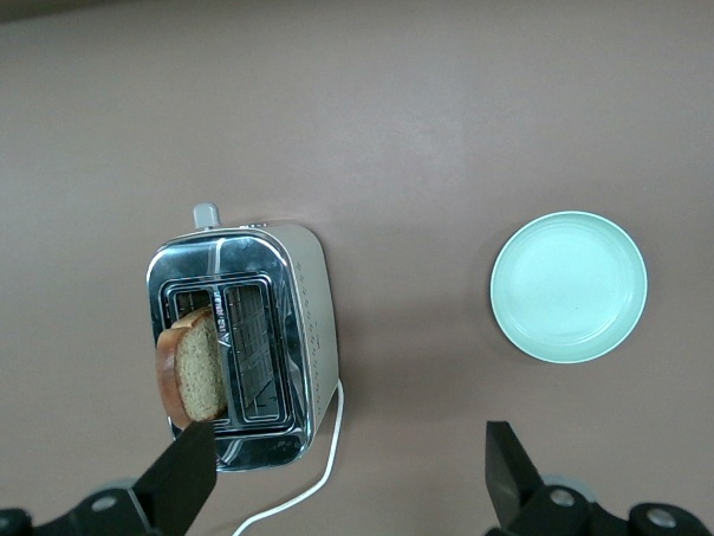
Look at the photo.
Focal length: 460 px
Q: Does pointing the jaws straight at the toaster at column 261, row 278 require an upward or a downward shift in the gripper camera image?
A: up
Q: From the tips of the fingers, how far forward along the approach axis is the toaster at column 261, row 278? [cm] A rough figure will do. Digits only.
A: 28
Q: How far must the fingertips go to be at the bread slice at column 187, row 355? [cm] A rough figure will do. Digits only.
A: 32
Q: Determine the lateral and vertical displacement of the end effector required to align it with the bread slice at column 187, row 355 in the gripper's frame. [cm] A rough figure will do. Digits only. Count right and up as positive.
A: (-17, -5)
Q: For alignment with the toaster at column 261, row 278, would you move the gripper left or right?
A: left
